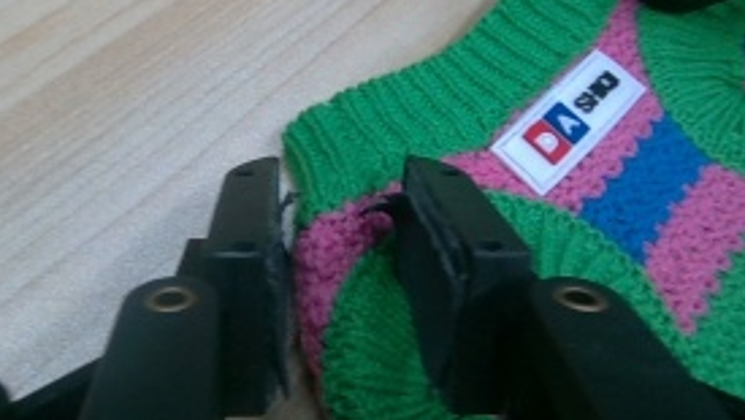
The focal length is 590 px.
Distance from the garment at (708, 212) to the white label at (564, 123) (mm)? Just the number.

30

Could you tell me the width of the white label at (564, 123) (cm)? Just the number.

1.3

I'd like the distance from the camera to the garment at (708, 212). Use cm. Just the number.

10.7

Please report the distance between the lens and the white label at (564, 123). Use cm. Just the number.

11.1

